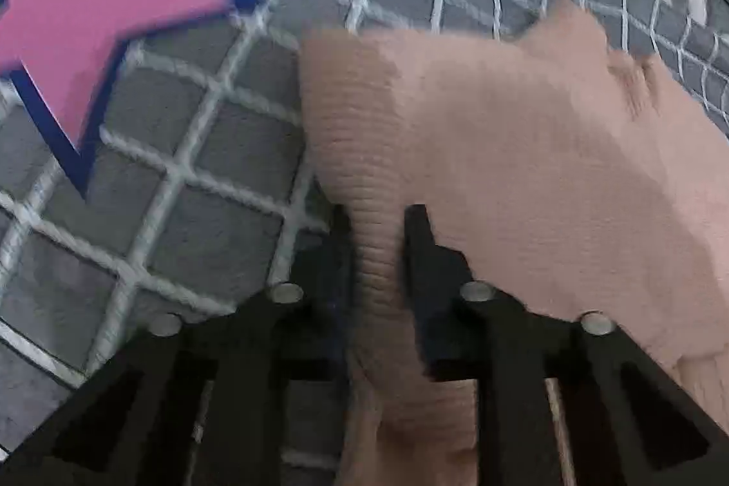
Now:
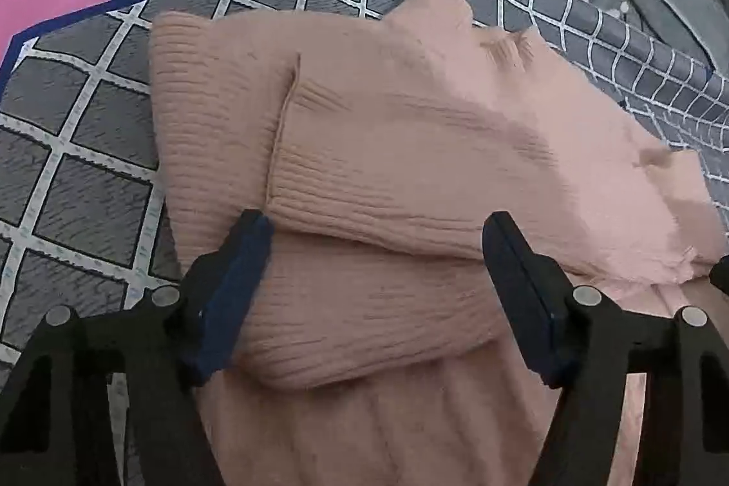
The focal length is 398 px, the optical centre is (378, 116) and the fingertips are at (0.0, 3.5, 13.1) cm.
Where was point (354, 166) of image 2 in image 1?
[504, 201]
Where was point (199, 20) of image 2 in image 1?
[353, 36]
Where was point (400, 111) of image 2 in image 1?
[540, 140]
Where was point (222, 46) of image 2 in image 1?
[382, 65]
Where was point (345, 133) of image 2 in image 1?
[496, 163]
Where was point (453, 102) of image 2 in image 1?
[585, 132]
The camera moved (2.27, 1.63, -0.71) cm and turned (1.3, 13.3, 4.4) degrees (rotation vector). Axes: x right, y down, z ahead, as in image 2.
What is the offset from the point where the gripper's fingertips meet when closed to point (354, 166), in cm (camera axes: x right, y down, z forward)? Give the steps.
Same point in image 1: (504, 201)
Lens distortion: too large to triangulate
Depth by eye ≈ 13.1 cm
Right of the camera = (x − centre x) × depth ÷ focal length = (354 − 378) × 13.1 ÷ 398 = -0.8 cm
Down from the camera = (y − centre y) × depth ÷ focal length = (166 − 116) × 13.1 ÷ 398 = 1.6 cm
From the fingertips = (right, down, depth) − fingertips = (-0.8, 1.6, 13.1) − (0.0, 3.5, 13.1) = (-0.8, -1.9, 0.0) cm
Between the fingers? maybe
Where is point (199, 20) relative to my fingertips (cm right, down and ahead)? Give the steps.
Same point in image 1: (353, 36)
Lens distortion: too large to triangulate
Depth by eye ≈ 13.6 cm
Right of the camera ≈ -6.7 cm
Down from the camera ≈ -3.6 cm
From the fingertips = (right, down, depth) − fingertips = (-6.7, -3.6, 13.6) − (0.0, 3.5, 13.1) = (-6.7, -7.1, 0.5) cm
Between the fingers? no
